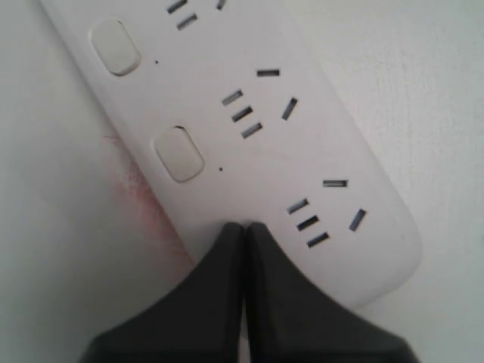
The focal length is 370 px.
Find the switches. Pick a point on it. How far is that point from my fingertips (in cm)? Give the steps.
Where the fingertips would meet: at (246, 270), depth ≈ 12.0 cm
Switches: at (178, 153), depth ≈ 12.3 cm
Forward = object depth - fingertip depth = 12.3 - 12.0 = 0.3 cm
Right of the fingertips ≈ -2.2 cm
Down from the fingertips ≈ -3.8 cm
Straight-line distance = √(forward² + right² + down²) = √(0.3² + (-2.2)² + (-3.8)²) = 4.4 cm
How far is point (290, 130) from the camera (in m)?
0.119
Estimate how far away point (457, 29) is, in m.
0.125
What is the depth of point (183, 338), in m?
0.056
